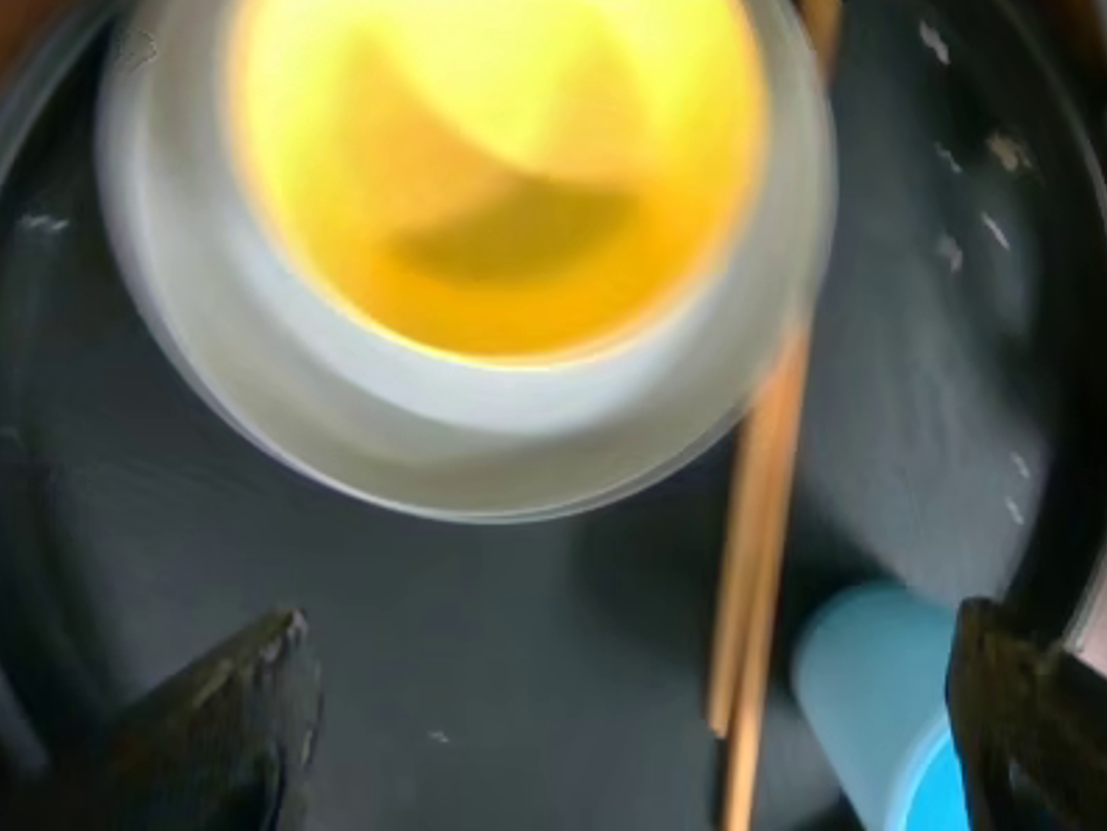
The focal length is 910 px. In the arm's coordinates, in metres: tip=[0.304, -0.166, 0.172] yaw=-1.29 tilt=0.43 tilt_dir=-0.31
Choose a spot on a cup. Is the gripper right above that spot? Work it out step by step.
Cup: pixel (871, 653)
Where the gripper would land: (486, 381)
Error right in the picture: about 0.114 m
Error up in the picture: about -0.084 m
Picture right, in the arm's axes = (cos(yaw), sin(yaw)) = (cos(-1.29), sin(-1.29)) = (0.277, -0.961)
Picture up, in the arm's axes = (-sin(yaw), cos(yaw)) = (0.961, 0.277)
Move = error right * picture right + error up * picture up = 0.114 * (0.277, -0.961) + (-0.084) * (0.961, 0.277) = (-0.049, -0.133) m
Target = tip + move = (0.304, -0.166) + (-0.049, -0.133) = (0.255, -0.299) m
Length of the move = sqrt((-0.049)^2 + (-0.133)^2) = 0.142 m
Lined up (within 0.02 m)? 0.142 >= 0.02, so no
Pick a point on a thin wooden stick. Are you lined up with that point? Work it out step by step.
Thin wooden stick: pixel (821, 9)
Where the gripper would land: (486, 381)
Error right in the picture: about 0.103 m
Error up in the picture: about 0.114 m
Picture right, in the arm's axes = (cos(yaw), sin(yaw)) = (cos(-1.29), sin(-1.29)) = (0.277, -0.961)
Picture up, in the arm's axes = (-sin(yaw), cos(yaw)) = (0.961, 0.277)
Move = error right * picture right + error up * picture up = 0.103 * (0.277, -0.961) + 0.114 * (0.961, 0.277) = (0.138, -0.067) m
Target = tip + move = (0.304, -0.166) + (0.138, -0.067) = (0.442, -0.233) m
Length of the move = sqrt(0.138^2 + (-0.067)^2) = 0.153 m
Lined up (within 0.02 m)? 0.153 >= 0.02, so no
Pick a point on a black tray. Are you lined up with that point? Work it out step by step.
Black tray: pixel (121, 528)
Where the gripper would land: (486, 381)
Error right in the picture: about -0.101 m
Error up in the picture: about -0.039 m
Picture right, in the arm's axes = (cos(yaw), sin(yaw)) = (cos(-1.29), sin(-1.29)) = (0.277, -0.961)
Picture up, in the arm's axes = (-sin(yaw), cos(yaw)) = (0.961, 0.277)
Move = error right * picture right + error up * picture up = -0.101 * (0.277, -0.961) + (-0.039) * (0.961, 0.277) = (-0.065, 0.086) m
Target = tip + move = (0.304, -0.166) + (-0.065, 0.086) = (0.239, -0.080) m
Length of the move = sqrt((-0.065)^2 + 0.086^2) = 0.108 m
Lined up (within 0.02 m)? 0.108 >= 0.02, so no
